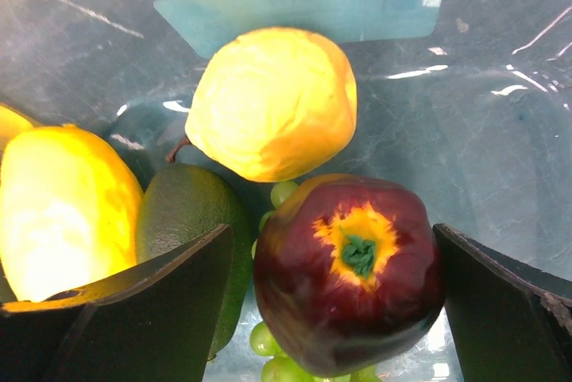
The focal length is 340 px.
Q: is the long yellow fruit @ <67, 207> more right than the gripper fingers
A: no
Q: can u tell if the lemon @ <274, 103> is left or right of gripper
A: left
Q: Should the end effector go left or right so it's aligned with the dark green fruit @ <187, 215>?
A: left
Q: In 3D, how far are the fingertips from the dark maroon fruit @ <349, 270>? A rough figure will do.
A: around 5 centimetres
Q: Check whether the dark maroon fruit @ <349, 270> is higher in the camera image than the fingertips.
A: no
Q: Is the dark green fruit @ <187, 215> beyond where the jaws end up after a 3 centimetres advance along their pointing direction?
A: no
